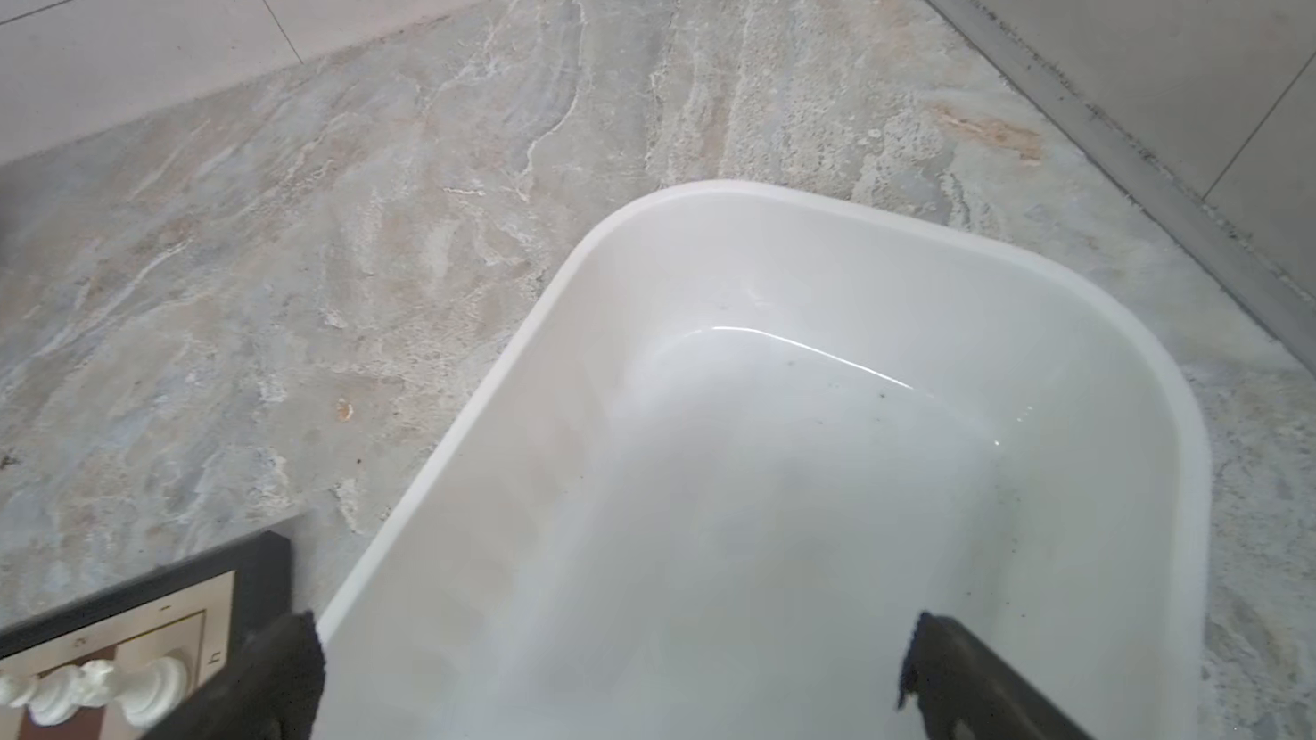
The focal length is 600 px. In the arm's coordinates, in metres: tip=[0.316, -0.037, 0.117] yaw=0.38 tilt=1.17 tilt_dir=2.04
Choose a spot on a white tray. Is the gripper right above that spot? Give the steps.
White tray: pixel (810, 417)
Spot straight below the gripper: (679, 737)
Gap right in the picture ≈ 0.055 m
Gap up in the picture ≈ 0.087 m
Picture right, in the arm's axes = (cos(yaw), sin(yaw)) = (cos(0.38), sin(0.38)) = (0.929, 0.371)
Picture up, in the arm's axes = (-sin(yaw), cos(yaw)) = (-0.371, 0.929)
Move = gap right · picture right + gap up · picture up = 0.055 · (0.929, 0.371) + 0.087 · (-0.371, 0.929) = (0.019, 0.101) m
Goal = tip + move = (0.316, -0.037) + (0.019, 0.101) = (0.335, 0.064) m
Distance to move = √(0.019² + 0.101²) = 0.103 m
Lined up (within 0.02 m)? 0.103 ≥ 0.02, so no
